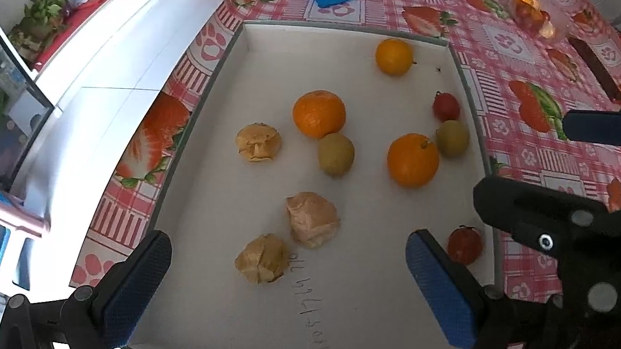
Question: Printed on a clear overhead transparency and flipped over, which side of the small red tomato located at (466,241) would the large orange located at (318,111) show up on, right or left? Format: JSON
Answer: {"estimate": "right"}

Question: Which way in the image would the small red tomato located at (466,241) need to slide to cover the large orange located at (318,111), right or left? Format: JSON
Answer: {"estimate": "left"}

